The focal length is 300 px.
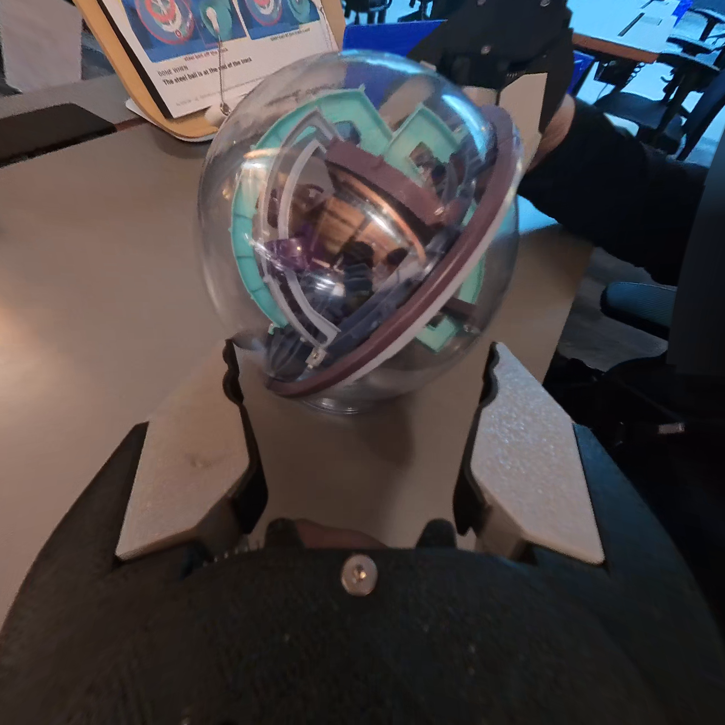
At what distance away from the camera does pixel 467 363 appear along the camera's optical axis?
0.817 ft

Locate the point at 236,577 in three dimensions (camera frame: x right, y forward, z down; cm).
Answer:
(-2.0, 4.9, 3.5)

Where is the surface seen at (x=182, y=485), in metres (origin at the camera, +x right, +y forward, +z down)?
(-0.040, 0.068, 0.027)

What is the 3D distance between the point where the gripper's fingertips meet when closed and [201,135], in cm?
36.1

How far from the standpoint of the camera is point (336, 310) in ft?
0.342

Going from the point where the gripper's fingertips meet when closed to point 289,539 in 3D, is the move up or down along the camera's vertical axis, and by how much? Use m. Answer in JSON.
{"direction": "down", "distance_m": 0.048}

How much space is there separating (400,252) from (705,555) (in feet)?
0.764

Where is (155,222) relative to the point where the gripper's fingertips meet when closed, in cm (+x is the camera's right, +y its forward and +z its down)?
(-20.8, 15.4, -12.6)

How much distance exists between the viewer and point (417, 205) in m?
0.103

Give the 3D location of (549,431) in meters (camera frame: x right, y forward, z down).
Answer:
(0.050, 0.082, 0.018)

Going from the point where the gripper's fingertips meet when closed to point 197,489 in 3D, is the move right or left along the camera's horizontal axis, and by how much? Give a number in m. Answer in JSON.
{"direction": "left", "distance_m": 0.036}

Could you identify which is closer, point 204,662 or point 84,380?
point 204,662

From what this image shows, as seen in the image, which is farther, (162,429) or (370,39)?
(370,39)

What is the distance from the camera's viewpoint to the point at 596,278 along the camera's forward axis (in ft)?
5.138

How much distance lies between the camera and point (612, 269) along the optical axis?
160.8 centimetres

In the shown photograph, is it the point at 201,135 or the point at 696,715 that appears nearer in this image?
the point at 696,715

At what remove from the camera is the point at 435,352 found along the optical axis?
0.382ft

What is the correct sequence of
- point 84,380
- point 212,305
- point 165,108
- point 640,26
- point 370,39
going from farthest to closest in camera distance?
point 640,26, point 370,39, point 165,108, point 212,305, point 84,380

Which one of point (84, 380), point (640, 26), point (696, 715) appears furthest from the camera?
point (640, 26)

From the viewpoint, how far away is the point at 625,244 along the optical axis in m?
0.340

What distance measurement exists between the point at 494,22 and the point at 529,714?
1.023 ft

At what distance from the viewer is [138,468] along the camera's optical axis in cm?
7.1

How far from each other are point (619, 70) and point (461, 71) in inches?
73.81

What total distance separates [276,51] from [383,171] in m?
0.441

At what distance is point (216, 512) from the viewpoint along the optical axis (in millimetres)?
63

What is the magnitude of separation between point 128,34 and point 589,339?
161.1cm

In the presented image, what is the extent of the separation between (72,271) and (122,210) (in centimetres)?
9.2
